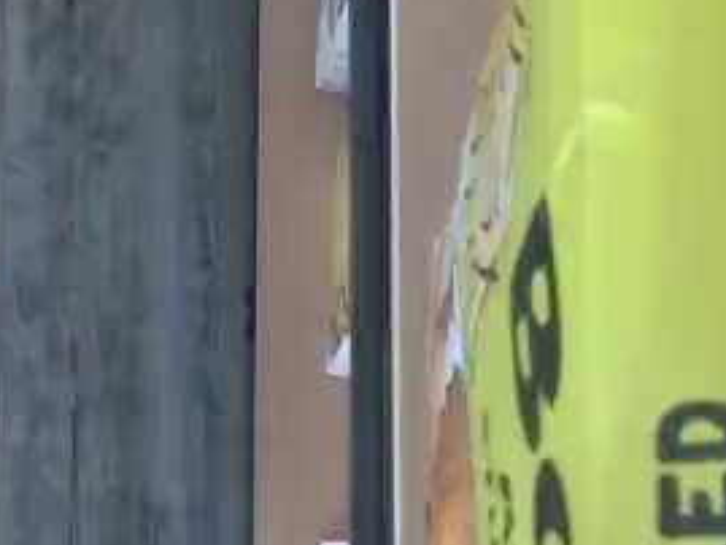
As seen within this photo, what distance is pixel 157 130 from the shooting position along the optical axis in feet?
3.51

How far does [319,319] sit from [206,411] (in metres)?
0.10

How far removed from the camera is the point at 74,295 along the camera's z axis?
1.03 metres

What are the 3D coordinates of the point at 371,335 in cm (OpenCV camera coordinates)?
(0.2, 1.3, 32.3)

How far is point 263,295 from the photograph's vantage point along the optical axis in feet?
3.19

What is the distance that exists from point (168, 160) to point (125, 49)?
0.265 feet

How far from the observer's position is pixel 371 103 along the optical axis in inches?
13.15

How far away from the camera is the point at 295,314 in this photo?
3.194 feet

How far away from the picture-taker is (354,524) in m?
0.33

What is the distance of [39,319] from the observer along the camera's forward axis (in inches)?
40.35

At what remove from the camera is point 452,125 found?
30.8cm

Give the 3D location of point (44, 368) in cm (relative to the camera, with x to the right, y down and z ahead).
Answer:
(-19.9, 6.0, 101.7)

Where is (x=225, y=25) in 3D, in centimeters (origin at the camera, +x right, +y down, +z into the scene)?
(-9.2, -16.4, 109.5)

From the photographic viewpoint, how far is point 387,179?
311 millimetres
